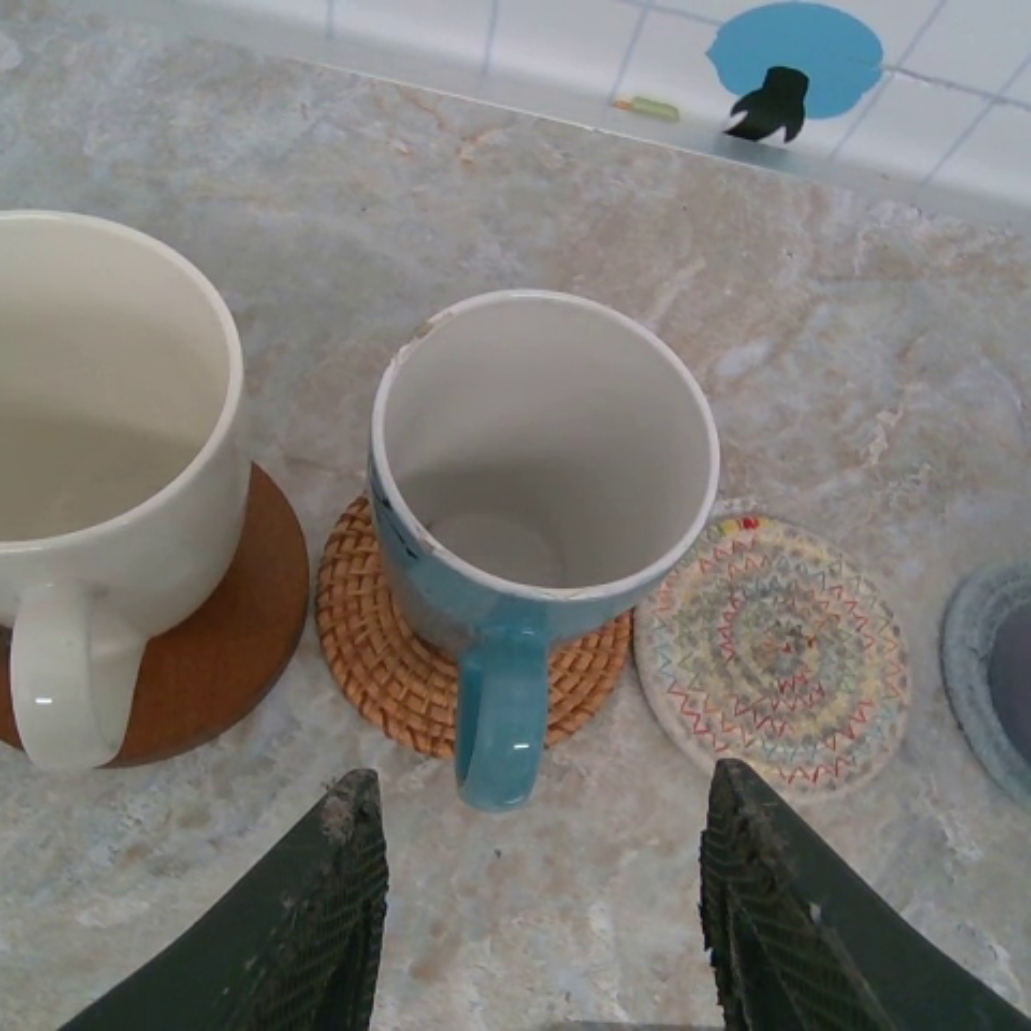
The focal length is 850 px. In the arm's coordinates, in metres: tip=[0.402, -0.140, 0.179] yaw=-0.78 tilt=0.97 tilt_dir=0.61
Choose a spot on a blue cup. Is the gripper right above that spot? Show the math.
Blue cup: at (544, 441)
Spot straight below the gripper: (392, 892)
Offset right in the picture ~ 0.030 m
Offset up in the picture ~ 0.121 m
Picture right, in the arm's axes = (cos(yaw), sin(yaw)) = (cos(-0.78), sin(-0.78)) = (0.711, -0.703)
Picture up, in the arm's axes = (-sin(yaw), cos(yaw)) = (0.703, 0.711)
Move = offset right * picture right + offset up * picture up = 0.030 * (0.711, -0.703) + 0.121 * (0.703, 0.711) = (0.106, 0.065) m
Target = tip + move = (0.402, -0.140) + (0.106, 0.065) = (0.508, -0.075) m
Distance to move = sqrt(0.106**2 + 0.065**2) = 0.124 m
Lined up (within 0.02 m)? 0.124 >= 0.02, so no
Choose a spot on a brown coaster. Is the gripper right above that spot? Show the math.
Brown coaster: at (209, 671)
Spot straight below the gripper: (392, 892)
Offset right in the picture ~ -0.059 m
Offset up in the picture ~ 0.060 m
Picture right, in the arm's axes = (cos(yaw), sin(yaw)) = (cos(-0.78), sin(-0.78)) = (0.711, -0.703)
Picture up, in the arm's axes = (-sin(yaw), cos(yaw)) = (0.703, 0.711)
Move = offset right * picture right + offset up * picture up = -0.059 * (0.711, -0.703) + 0.060 * (0.703, 0.711) = (0.000, 0.084) m
Target = tip + move = (0.402, -0.140) + (0.000, 0.084) = (0.402, -0.056) m
Distance to move = sqrt(0.000**2 + 0.084**2) = 0.084 m
Lined up (within 0.02 m)? 0.084 >= 0.02, so no
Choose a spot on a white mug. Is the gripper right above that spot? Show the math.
White mug: at (48, 460)
Spot straight below the gripper: (392, 892)
Offset right in the picture ~ -0.110 m
Offset up in the picture ~ 0.111 m
Picture right, in the arm's axes = (cos(yaw), sin(yaw)) = (cos(-0.78), sin(-0.78)) = (0.711, -0.703)
Picture up, in the arm's axes = (-sin(yaw), cos(yaw)) = (0.703, 0.711)
Move = offset right * picture right + offset up * picture up = -0.110 * (0.711, -0.703) + 0.111 * (0.703, 0.711) = (0.000, 0.156) m
Target = tip + move = (0.402, -0.140) + (0.000, 0.156) = (0.402, 0.016) m
Distance to move = sqrt(0.000**2 + 0.156**2) = 0.156 m
Lined up (within 0.02 m)? 0.156 >= 0.02, so no
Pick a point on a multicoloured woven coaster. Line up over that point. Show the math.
Multicoloured woven coaster: at (774, 664)
Spot straight below the gripper: (392, 892)
Offset right in the picture ~ 0.128 m
Offset up in the picture ~ 0.076 m
Picture right, in the arm's axes = (cos(yaw), sin(yaw)) = (cos(-0.78), sin(-0.78)) = (0.711, -0.703)
Picture up, in the arm's axes = (-sin(yaw), cos(yaw)) = (0.703, 0.711)
Move = offset right * picture right + offset up * picture up = 0.128 * (0.711, -0.703) + 0.076 * (0.703, 0.711) = (0.144, -0.036) m
Target = tip + move = (0.402, -0.140) + (0.144, -0.036) = (0.546, -0.176) m
Distance to move = sqrt(0.144**2 + (-0.036)**2) = 0.148 m
Lined up to begin with (within 0.02 m)? 0.148 >= 0.02, so no
